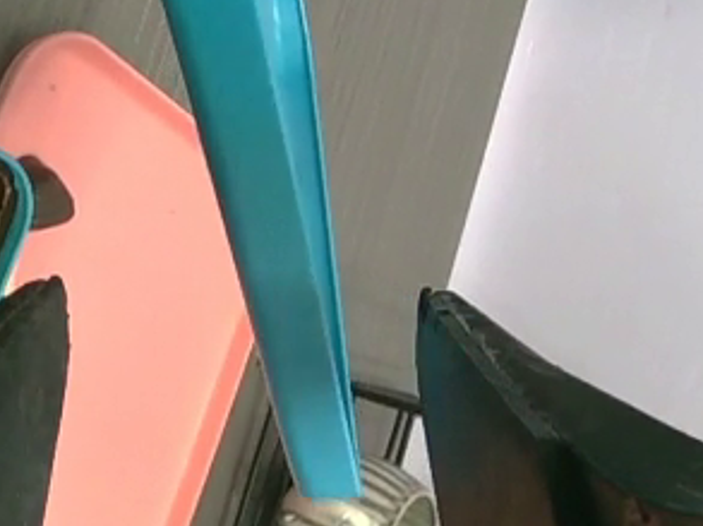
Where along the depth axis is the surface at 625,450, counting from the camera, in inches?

It's about 3.1 in away.

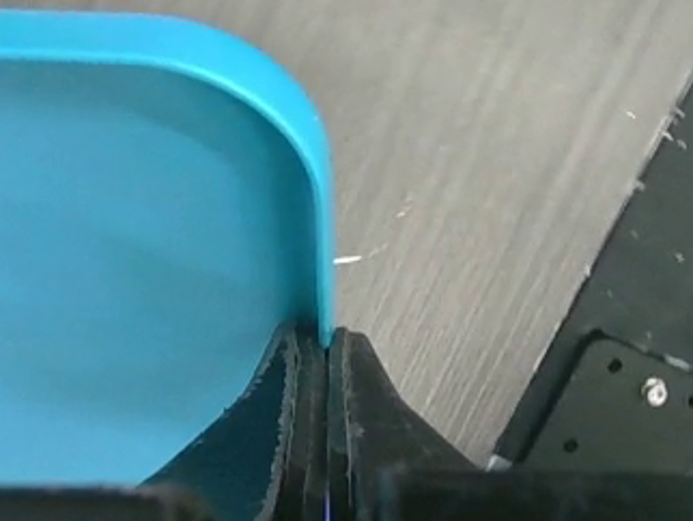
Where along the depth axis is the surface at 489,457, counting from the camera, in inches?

It's about 14.7 in away.

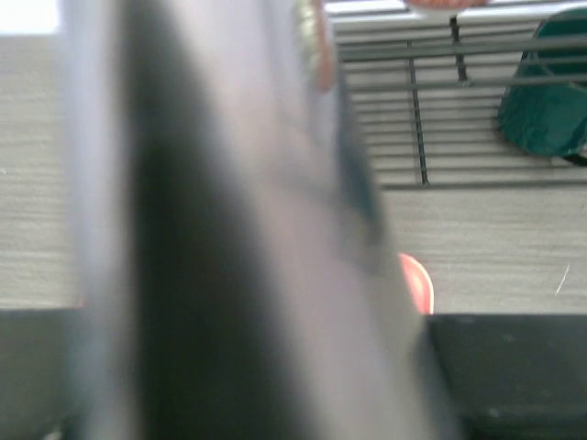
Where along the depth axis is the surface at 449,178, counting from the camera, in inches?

It's about 13.3 in away.

